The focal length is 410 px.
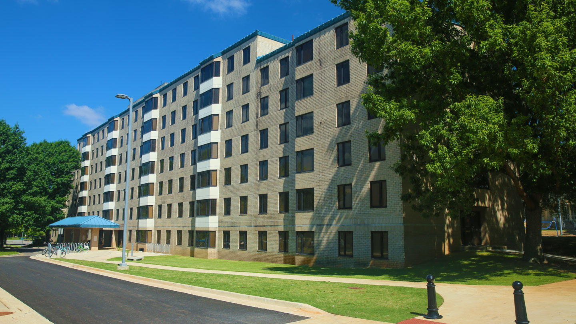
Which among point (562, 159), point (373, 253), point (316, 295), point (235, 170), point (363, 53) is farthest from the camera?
point (235, 170)

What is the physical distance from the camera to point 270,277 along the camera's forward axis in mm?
19969

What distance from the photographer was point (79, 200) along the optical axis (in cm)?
7775

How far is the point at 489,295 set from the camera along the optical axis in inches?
525

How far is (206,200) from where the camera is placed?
4197 cm

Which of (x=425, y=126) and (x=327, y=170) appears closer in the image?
(x=425, y=126)

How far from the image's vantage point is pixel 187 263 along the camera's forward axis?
30.6m

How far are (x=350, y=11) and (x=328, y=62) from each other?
634 centimetres

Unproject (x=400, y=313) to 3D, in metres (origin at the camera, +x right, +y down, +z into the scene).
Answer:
(2.99, 4.03, 10.84)

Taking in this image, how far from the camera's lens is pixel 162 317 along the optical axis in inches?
424

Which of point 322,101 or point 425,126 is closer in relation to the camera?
point 425,126

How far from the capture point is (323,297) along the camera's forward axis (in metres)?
13.5

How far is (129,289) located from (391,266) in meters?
14.5

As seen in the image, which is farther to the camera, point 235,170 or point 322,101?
point 235,170

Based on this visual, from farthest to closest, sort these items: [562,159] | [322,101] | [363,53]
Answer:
[322,101] > [363,53] > [562,159]

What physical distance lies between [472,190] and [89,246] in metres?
52.0

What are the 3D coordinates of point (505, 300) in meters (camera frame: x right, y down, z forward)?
(6.55, 4.17, 12.24)

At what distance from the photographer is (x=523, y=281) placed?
16.1 meters

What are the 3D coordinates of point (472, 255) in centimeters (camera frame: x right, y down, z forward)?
(1116, 562, 2462)

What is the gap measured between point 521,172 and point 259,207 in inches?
813

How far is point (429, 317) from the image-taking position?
10.1 m

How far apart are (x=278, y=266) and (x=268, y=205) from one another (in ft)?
21.1

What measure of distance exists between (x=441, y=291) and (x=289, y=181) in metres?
19.7
